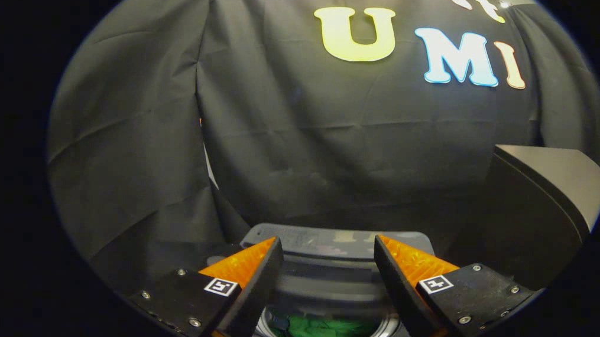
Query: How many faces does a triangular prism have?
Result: A triangular prism has five faces.
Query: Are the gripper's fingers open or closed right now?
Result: They are open.
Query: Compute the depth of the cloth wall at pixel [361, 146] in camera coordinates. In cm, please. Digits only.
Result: 67.8
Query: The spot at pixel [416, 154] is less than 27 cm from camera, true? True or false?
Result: false
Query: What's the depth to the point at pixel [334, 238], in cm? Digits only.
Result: 33.4
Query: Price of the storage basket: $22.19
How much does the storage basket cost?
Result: $22.19
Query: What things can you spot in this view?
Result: I can see two gripper fingers, a black cloth, colourful letters, a dark grey object and something green at the bottom.
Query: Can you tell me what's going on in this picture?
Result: A two-fingered gripper with orange pads points toward a dark grey object in front of a black cloth backdrop decorated with colourful letters.
